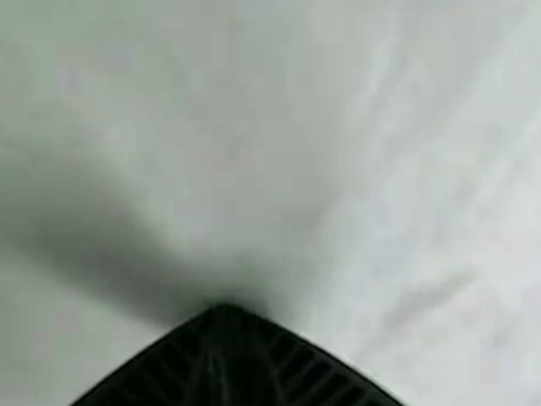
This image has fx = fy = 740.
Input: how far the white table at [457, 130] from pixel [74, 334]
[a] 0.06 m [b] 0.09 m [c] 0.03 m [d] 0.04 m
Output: [b] 0.09 m
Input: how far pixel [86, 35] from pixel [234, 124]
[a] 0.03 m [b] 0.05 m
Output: [a] 0.03 m
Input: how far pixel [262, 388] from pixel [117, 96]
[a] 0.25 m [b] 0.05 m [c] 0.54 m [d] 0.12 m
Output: [b] 0.05 m
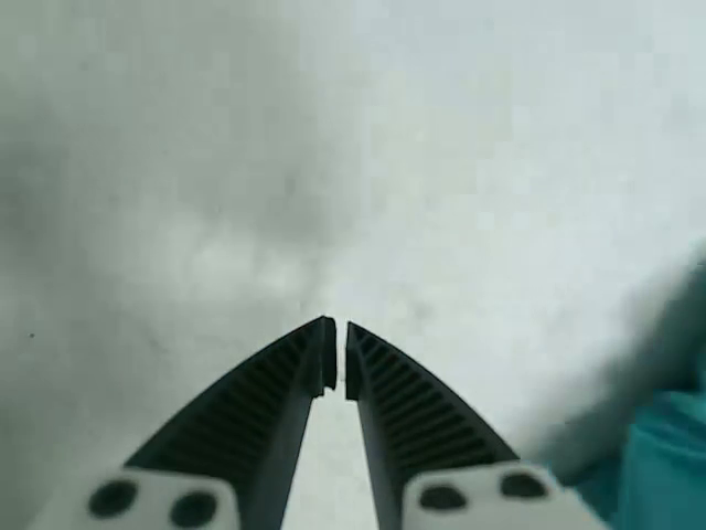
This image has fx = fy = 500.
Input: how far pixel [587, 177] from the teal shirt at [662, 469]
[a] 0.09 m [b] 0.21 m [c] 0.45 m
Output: [a] 0.09 m
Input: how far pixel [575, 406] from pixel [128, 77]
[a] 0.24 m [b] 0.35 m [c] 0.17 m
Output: [c] 0.17 m
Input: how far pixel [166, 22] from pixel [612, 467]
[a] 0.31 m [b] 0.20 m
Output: [b] 0.20 m
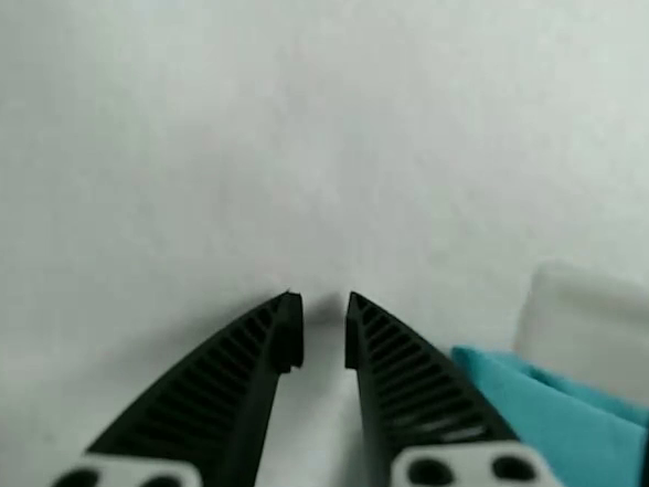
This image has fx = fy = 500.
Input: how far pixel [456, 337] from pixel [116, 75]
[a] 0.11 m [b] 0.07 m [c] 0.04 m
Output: [a] 0.11 m
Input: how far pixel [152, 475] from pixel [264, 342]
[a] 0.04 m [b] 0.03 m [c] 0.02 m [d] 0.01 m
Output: [a] 0.04 m
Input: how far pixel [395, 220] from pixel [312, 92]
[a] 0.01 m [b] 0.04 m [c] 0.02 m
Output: [b] 0.04 m
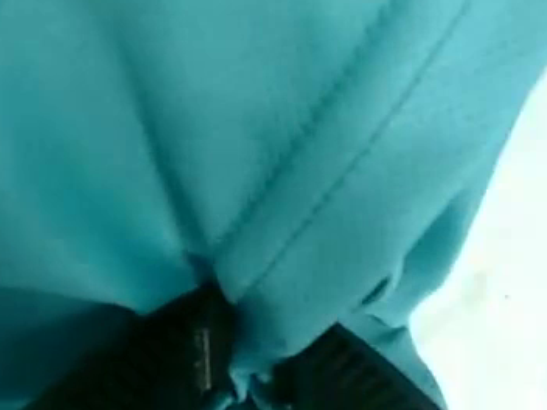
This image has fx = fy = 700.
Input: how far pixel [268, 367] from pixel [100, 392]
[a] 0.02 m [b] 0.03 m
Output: [b] 0.03 m
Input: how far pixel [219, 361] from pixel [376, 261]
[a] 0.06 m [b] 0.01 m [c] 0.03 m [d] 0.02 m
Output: [c] 0.03 m
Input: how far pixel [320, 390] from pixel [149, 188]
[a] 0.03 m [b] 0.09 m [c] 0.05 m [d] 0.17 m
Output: [c] 0.05 m
